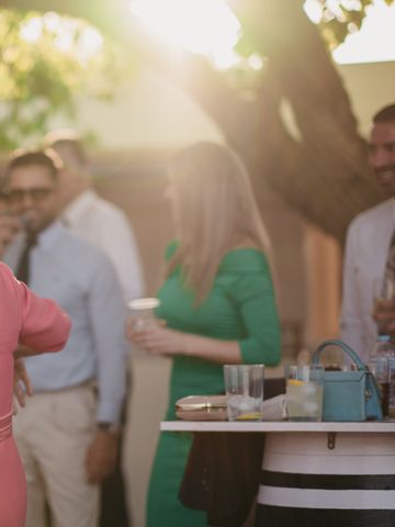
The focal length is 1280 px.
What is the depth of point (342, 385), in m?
4.164
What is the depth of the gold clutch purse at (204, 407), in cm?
431.6
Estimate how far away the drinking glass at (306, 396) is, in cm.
416.2
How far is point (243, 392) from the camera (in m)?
4.219
